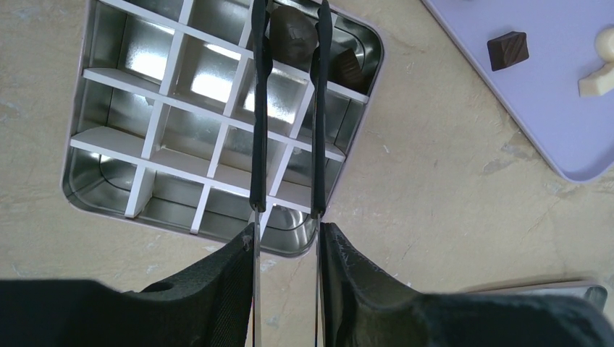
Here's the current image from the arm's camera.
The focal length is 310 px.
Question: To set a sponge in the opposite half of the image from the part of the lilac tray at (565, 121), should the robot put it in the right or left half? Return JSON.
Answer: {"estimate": "left"}

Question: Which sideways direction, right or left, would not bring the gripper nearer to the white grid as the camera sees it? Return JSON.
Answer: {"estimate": "right"}

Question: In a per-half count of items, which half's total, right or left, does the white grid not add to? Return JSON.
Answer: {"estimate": "right"}

